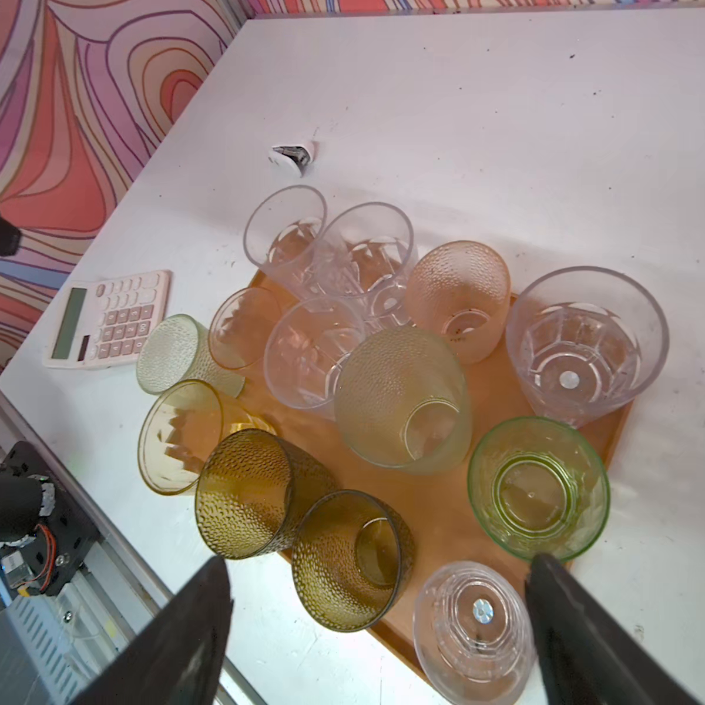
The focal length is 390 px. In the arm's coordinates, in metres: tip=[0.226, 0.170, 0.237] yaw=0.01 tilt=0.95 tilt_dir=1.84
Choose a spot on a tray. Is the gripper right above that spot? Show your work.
Tray: pixel (428, 500)
Going straight down, the gripper lands at: (459, 558)
Offset right in the image ≈ -0.028 m
Offset up in the image ≈ 0.037 m
Image right, in the arm's axes = (cos(yaw), sin(yaw)) = (cos(0.01), sin(0.01)) = (1.000, 0.010)
Image up, in the arm's axes = (-sin(yaw), cos(yaw)) = (-0.010, 1.000)
Move = offset right × image right + offset up × image up = -0.028 × (1.000, 0.010) + 0.037 × (-0.010, 1.000) = (-0.028, 0.037) m
New position = tip + move = (0.226, 0.170) + (-0.028, 0.037) = (0.198, 0.207) m
Distance to move = √((-0.028)² + 0.037²) = 0.046 m
Lined up (within 0.02 m)? 0.046 ≥ 0.02, so no
